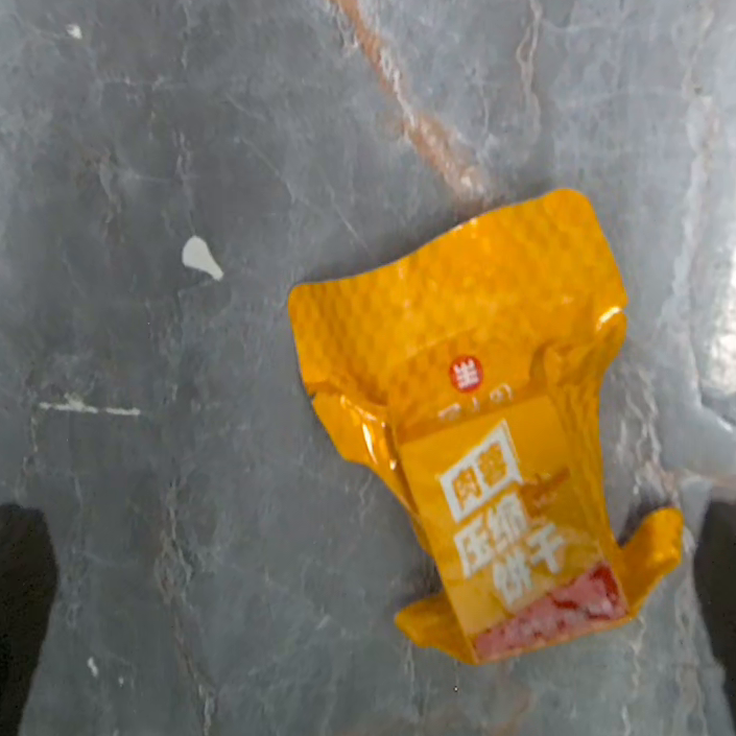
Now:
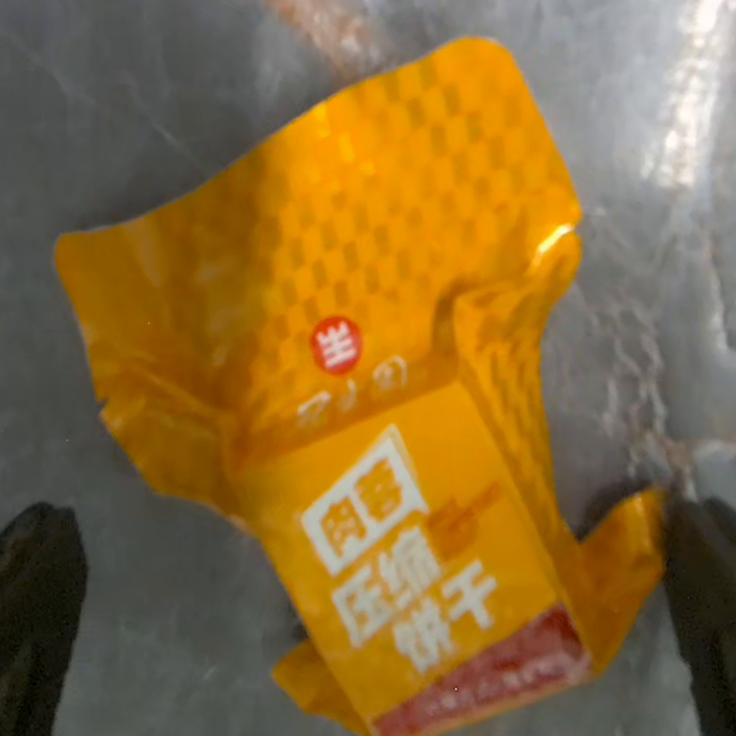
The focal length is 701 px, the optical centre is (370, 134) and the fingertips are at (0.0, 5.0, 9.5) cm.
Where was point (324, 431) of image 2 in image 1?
[457, 422]
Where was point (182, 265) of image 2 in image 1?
[369, 311]
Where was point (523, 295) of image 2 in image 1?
[589, 349]
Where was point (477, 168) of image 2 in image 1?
[564, 267]
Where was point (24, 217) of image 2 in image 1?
[252, 269]
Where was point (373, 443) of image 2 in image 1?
[490, 431]
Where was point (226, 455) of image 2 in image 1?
[391, 435]
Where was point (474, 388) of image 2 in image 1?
[556, 405]
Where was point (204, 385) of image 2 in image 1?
[377, 391]
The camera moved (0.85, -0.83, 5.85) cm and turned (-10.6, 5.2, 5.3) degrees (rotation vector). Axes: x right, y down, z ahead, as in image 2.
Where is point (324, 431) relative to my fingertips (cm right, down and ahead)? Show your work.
Match in image 1: (457, 422)
Lens distortion: small
Corrected for the turn = (457, 422) rotated by (10.6, -5.2, -5.3) degrees = (409, 272)
Parallax in y = 272 − 431 = -159 px
Pixels from centre = 272 − 134 = 138 px
Depth = (focal length × move down − pixels from centre × move ahead) ÷ parallax = (701 × (-0.83) − 138 × 5.85) ÷ (-159) = (-581.83 − 807.3) ÷ (-159) = -1389.13 ÷ (-159) = 8.7 cm
Right of the camera ≈ -0.6 cm
Down from the camera ≈ 3.5 cm
From the fingertips = (right, down, depth) − fingertips = (-0.6, 3.5, 8.7) − (0.0, 5.0, 9.5) = (-0.6, -1.5, -0.8) cm
Would closing now pinch that exact spot? maybe
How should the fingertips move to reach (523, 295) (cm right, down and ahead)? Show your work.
Match in image 1: (589, 349)
Lens distortion: small, but non-square pixels can throw off triangulation
Estimated depth ≈ 8.2 cm
Right of the camera = (x − centre x) × depth ÷ focal length = (523 − 370) × 8.2 ÷ 701 = 1.8 cm
Down from the camera = (y − centre y) × depth ÷ focal length = (295 − 134) × 8.2 ÷ 701 = 1.9 cm
From the fingertips = (right, down, depth) − fingertips = (1.8, 1.9, 8.2) − (0.0, 5.0, 9.5) = (1.8, -3.1, -1.3) cm
Would closing now pinch that exact spot? no
